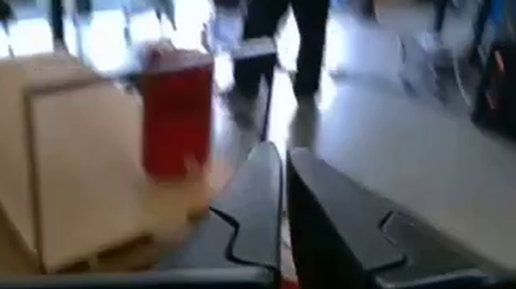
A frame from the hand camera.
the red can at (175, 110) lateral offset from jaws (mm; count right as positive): -69
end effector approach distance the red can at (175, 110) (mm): 301
